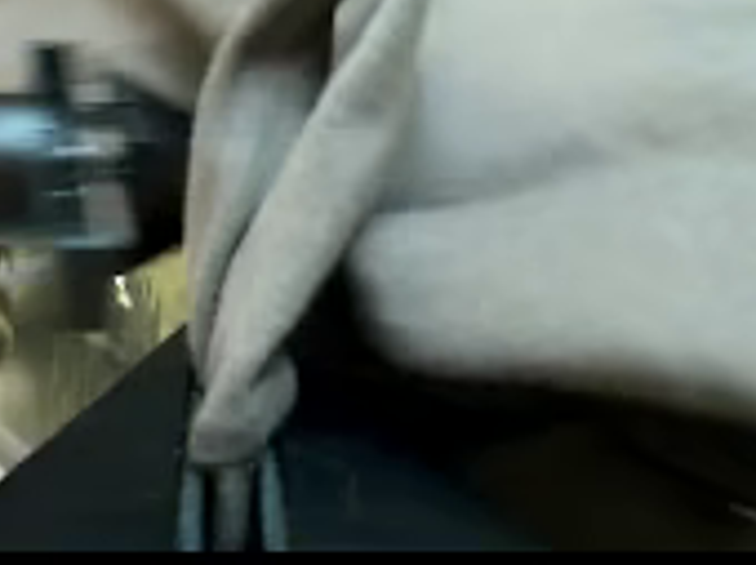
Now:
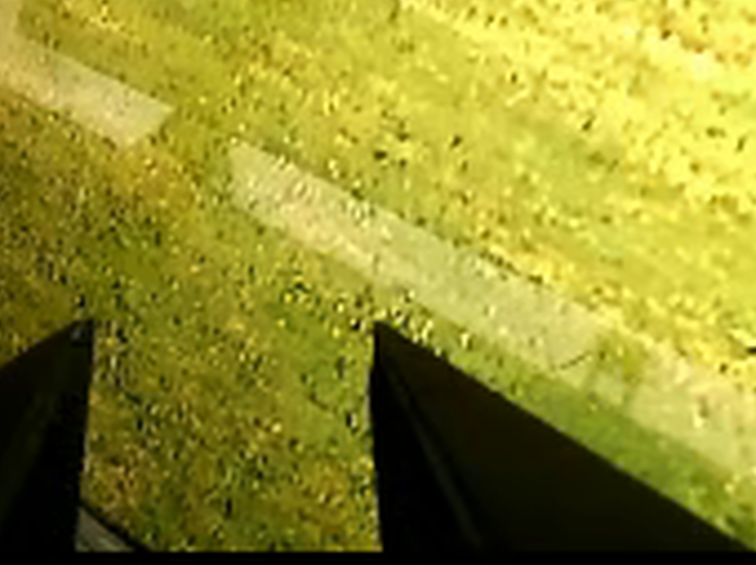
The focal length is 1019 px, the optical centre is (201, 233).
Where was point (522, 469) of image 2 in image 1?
on the gripper
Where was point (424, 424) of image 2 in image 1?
on the gripper
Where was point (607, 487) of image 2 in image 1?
on the gripper
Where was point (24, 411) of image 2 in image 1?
on the gripper
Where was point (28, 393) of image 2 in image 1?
on the gripper
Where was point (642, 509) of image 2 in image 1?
on the gripper
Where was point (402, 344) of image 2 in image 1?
on the gripper
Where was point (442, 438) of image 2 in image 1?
on the gripper
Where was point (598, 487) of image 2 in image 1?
on the gripper
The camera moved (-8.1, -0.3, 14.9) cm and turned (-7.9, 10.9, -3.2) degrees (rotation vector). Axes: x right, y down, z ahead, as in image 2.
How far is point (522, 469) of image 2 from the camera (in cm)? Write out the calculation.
Match in image 1: it moves with the camera, so can't triangulate
Depth by eye ≈ 11.4 cm
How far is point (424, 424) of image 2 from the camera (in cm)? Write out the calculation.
Match in image 1: it moves with the camera, so can't triangulate
Depth by eye ≈ 13.3 cm
